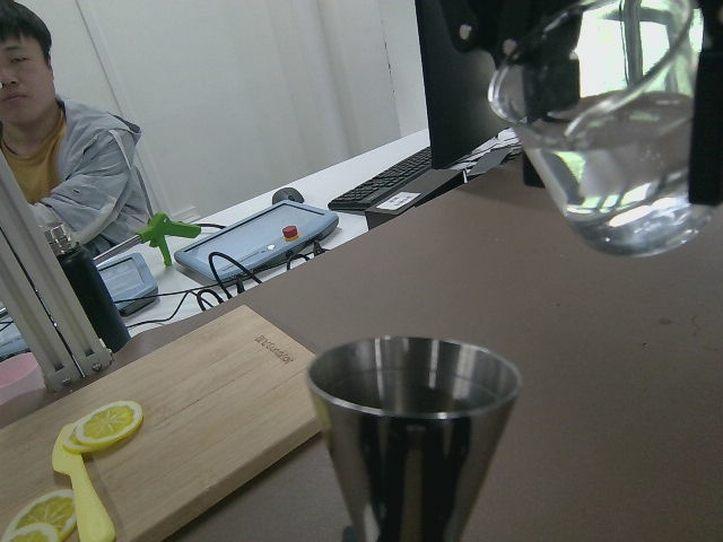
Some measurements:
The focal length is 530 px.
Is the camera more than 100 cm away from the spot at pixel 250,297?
no
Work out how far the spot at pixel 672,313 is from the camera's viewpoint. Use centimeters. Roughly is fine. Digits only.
49
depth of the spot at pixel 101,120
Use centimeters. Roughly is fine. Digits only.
128
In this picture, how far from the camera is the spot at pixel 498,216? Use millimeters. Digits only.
759
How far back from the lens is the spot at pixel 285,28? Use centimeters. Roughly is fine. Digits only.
254
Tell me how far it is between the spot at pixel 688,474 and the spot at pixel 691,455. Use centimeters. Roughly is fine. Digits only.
2
